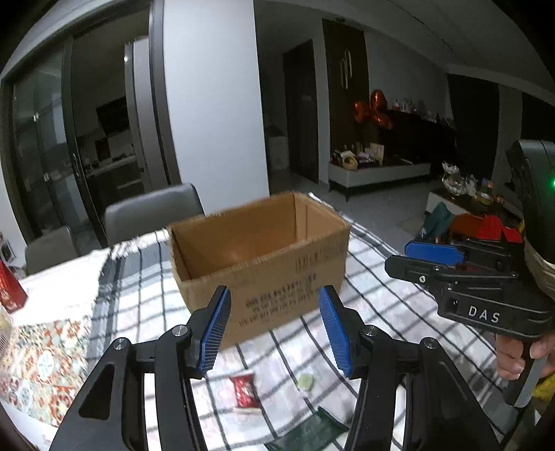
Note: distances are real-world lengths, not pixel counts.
The straight-line distance between the point at column 309, row 261 and the point at column 215, row 174 is 1.25 metres.
Relative to the camera, the point at column 420, row 186 is deeper than the point at column 344, row 106 by 0.69 metres.
Measured from the camera, the point at column 215, row 174 is 1.35 metres away.
